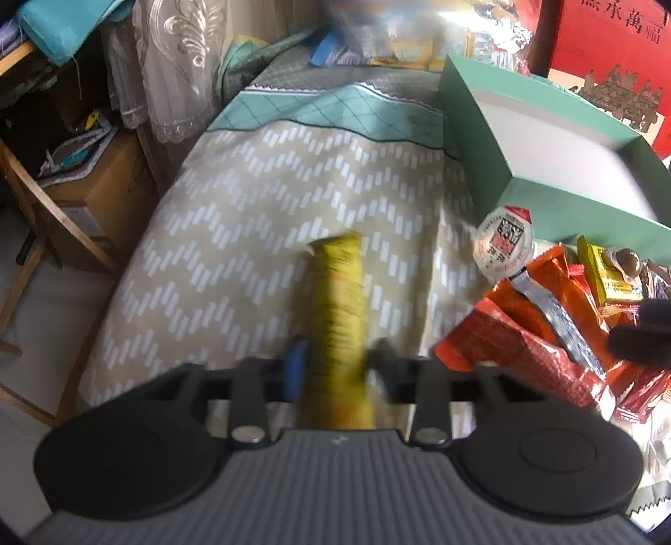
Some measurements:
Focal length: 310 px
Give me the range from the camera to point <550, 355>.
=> Point <550, 355> is at a depth of 0.140 m.
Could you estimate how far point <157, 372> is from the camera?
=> Relative to the camera, point <157, 372> sits at a depth of 0.160 m.
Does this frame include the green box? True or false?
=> true
